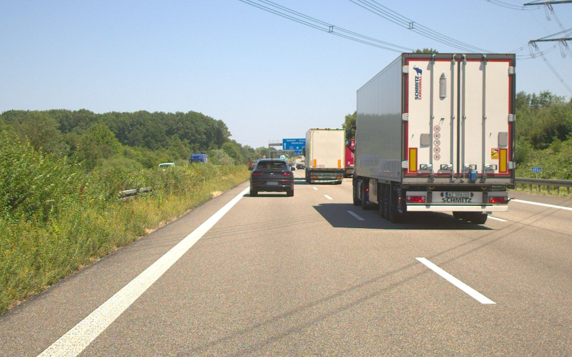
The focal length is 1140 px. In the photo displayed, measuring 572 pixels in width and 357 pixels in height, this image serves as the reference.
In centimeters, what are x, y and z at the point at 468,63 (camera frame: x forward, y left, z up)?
(2470, -397, 248)

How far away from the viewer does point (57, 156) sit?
66.2 feet

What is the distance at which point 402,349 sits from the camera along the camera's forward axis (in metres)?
9.23

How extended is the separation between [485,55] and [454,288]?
11.8 metres

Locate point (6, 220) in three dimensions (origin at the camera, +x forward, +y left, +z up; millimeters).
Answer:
(13633, 3347, -496)

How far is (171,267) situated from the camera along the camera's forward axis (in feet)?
53.1

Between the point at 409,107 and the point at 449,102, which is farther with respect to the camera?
the point at 409,107

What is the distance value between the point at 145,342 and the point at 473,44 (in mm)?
16832

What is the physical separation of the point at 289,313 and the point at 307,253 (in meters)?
7.33

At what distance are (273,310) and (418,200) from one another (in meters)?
13.7

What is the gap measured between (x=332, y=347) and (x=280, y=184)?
4002cm

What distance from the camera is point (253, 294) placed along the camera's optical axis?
1318 cm

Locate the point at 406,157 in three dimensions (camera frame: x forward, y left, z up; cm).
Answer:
(2679, -284, 50)

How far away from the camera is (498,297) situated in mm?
12866

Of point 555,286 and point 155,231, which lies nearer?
point 555,286

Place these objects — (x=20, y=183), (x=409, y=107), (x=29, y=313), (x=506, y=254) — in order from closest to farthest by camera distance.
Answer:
1. (x=29, y=313)
2. (x=20, y=183)
3. (x=506, y=254)
4. (x=409, y=107)

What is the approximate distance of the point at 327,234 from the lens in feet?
78.1

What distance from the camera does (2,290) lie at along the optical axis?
11.6 metres

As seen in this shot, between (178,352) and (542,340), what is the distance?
315 centimetres

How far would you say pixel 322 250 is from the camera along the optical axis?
771 inches

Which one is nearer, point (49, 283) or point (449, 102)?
point (49, 283)

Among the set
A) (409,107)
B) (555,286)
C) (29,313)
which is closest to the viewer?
(29,313)

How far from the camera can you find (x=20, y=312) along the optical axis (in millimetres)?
11381
